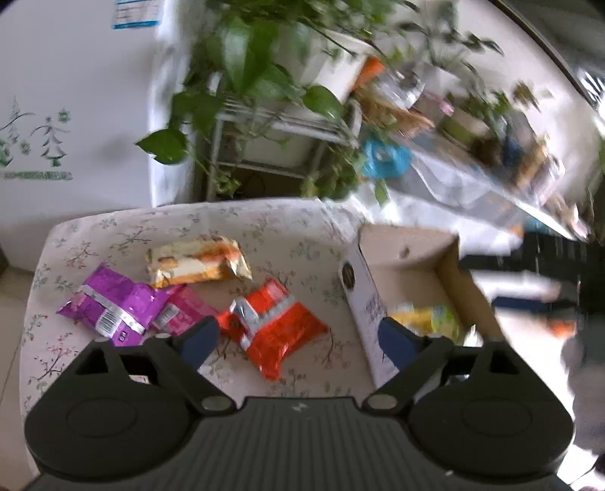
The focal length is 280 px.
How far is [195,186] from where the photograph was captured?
655 millimetres

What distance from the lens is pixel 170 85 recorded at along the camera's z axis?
316mm

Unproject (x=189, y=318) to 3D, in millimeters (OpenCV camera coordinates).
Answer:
(-114, 67, 271)

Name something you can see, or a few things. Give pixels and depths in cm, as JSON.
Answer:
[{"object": "box", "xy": [408, 260], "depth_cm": 40.3}, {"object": "red pack", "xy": [275, 324], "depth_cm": 27.4}, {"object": "floral cloth", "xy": [264, 226], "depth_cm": 43.5}]

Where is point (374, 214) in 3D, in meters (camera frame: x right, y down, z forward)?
(0.164, -0.086, 0.595)

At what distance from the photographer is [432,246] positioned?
0.395 metres

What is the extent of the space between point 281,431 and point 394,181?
551 millimetres

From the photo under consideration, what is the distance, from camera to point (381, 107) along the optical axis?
0.465 m

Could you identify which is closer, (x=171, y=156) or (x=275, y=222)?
(x=171, y=156)

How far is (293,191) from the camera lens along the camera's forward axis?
0.831m

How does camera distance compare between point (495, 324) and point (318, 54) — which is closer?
point (318, 54)

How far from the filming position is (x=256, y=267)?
1.205 ft

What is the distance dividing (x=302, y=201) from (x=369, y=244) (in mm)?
201

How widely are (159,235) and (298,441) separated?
0.380m

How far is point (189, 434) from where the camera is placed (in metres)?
0.047

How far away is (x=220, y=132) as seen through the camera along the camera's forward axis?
0.566 m

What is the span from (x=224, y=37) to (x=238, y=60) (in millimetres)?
31

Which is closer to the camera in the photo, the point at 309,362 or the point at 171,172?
the point at 309,362
